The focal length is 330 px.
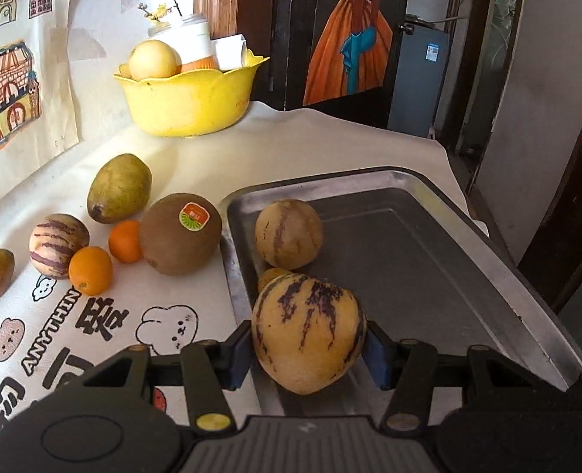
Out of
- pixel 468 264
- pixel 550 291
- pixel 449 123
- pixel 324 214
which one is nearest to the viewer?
pixel 468 264

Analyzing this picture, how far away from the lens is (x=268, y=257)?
21.5 cm

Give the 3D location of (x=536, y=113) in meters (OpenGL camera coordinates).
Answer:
(0.908, 0.479, -0.890)

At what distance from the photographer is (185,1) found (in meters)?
0.397

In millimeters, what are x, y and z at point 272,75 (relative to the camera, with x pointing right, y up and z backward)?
(-46, 377, -688)

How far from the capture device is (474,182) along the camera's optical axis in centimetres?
149.0

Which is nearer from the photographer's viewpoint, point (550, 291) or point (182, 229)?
point (182, 229)

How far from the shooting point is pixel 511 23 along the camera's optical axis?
142.1 centimetres

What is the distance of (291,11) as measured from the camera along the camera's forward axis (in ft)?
1.982

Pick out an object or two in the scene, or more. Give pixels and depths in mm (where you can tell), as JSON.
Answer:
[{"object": "printed white cloth", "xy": [87, 340], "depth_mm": 168}, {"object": "small orange fruit", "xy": [273, 274]}, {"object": "sticker", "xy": [194, 217], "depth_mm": 200}, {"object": "shallow rectangular metal tray", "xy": [458, 262], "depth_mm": 230}]

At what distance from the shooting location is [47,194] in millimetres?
293

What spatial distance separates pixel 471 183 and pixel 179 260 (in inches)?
66.61

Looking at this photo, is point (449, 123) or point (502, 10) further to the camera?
point (449, 123)

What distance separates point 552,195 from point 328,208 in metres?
0.937

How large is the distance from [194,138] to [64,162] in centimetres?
17.9

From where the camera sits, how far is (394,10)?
3.233ft

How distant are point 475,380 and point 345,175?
25.0cm

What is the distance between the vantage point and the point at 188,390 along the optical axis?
71 mm
